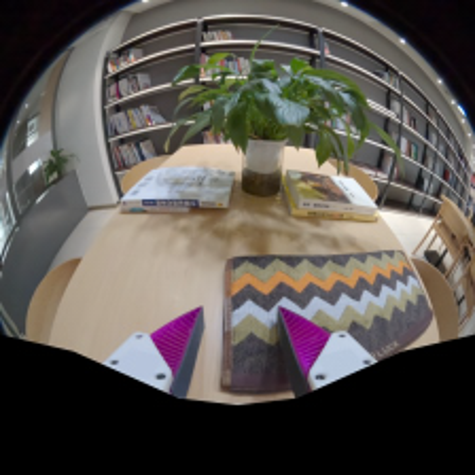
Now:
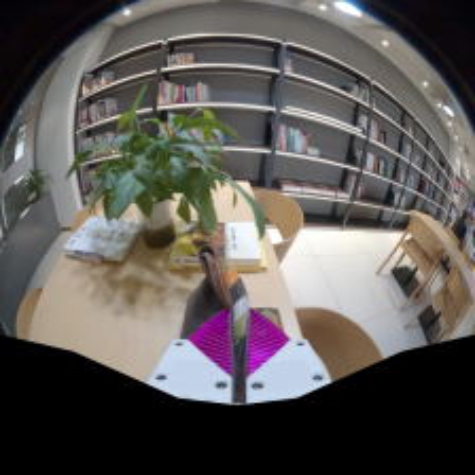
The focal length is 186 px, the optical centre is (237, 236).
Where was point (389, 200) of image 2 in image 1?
[419, 185]
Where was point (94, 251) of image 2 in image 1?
[179, 197]
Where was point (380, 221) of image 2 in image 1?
[411, 205]
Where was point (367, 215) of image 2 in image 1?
[401, 198]
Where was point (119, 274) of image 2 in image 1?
[227, 223]
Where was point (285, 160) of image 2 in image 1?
hidden
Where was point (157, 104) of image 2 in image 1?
[200, 76]
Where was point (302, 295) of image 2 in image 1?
hidden
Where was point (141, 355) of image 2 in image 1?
hidden
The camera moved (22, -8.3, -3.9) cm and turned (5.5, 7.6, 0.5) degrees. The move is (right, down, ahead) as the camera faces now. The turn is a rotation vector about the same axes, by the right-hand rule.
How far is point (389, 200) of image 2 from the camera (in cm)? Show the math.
Same point in image 1: (419, 185)
Lens distortion: too large to triangulate
Depth ≈ 213.5 cm
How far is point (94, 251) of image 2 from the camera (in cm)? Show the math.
Same point in image 1: (179, 197)
Lens distortion: too large to triangulate
Depth ≈ 38.1 cm
